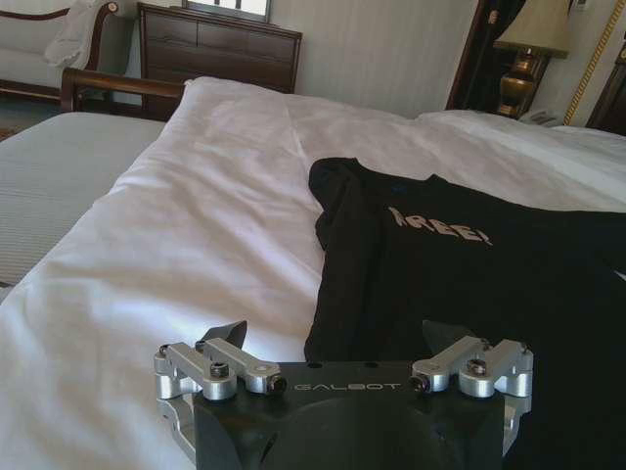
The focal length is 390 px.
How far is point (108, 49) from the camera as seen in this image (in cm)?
260.1

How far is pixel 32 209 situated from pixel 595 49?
2782 millimetres

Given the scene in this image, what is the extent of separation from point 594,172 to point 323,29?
9.440 ft

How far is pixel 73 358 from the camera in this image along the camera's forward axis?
268 millimetres

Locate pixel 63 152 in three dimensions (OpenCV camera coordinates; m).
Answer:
(-0.702, -0.248, 1.072)

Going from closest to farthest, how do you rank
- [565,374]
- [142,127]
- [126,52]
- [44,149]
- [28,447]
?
1. [28,447]
2. [565,374]
3. [44,149]
4. [142,127]
5. [126,52]

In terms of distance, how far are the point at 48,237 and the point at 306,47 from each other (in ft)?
10.32

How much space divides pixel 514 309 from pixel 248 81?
116.10 inches

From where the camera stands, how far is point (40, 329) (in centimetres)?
28.6

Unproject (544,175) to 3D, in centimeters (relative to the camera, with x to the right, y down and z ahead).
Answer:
(62.6, -17.6, 103.8)

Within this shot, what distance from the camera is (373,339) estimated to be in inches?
12.54

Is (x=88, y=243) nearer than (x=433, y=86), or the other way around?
(x=88, y=243)

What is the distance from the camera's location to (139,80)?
5.089ft

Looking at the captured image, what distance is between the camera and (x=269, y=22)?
319.3cm

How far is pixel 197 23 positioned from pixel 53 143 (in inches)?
80.33

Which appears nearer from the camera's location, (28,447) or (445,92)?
(28,447)

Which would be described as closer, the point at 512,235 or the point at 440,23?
the point at 512,235

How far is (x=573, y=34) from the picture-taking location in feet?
7.66

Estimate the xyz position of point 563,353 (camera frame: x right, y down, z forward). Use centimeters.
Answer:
(23.0, 10.4, 35.2)

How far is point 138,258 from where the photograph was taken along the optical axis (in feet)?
1.25

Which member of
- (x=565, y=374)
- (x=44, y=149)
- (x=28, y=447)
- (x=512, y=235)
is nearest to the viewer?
(x=28, y=447)

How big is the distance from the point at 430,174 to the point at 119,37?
2786 millimetres

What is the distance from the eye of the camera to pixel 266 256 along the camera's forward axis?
1.389ft
